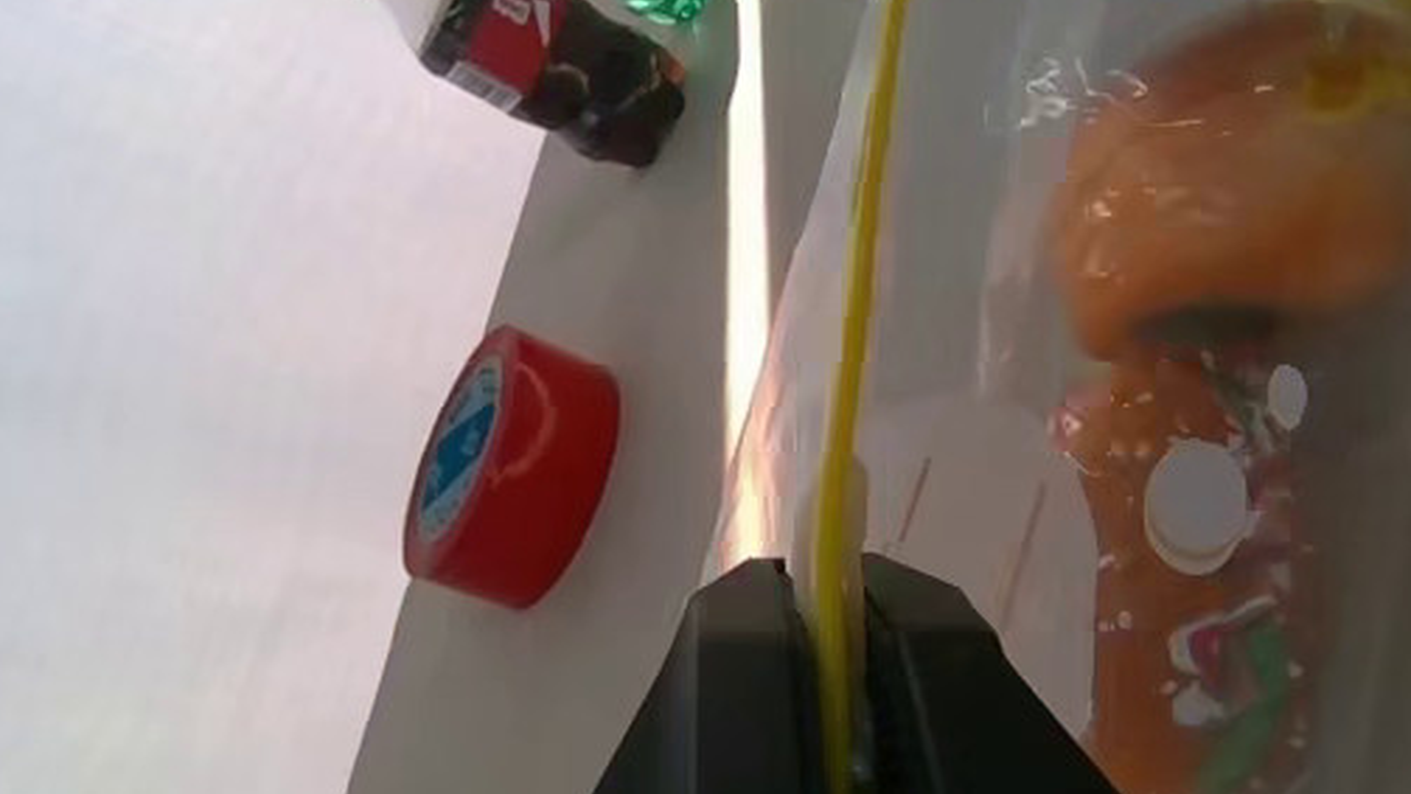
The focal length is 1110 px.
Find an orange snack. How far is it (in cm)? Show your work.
Position in the image: (1176, 441)
Edges: (1098, 601), (1310, 587)
Size in pixels = √((1310 - 1098)² + (601 - 587)²) = 212 px
True size ≈ 3.2 cm
Distance = focal length · true size / size in pixels = 1110 · 3.2 / 212 = 16.8 cm
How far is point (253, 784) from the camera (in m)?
0.81
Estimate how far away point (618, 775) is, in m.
0.07
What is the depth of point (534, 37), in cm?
47.0
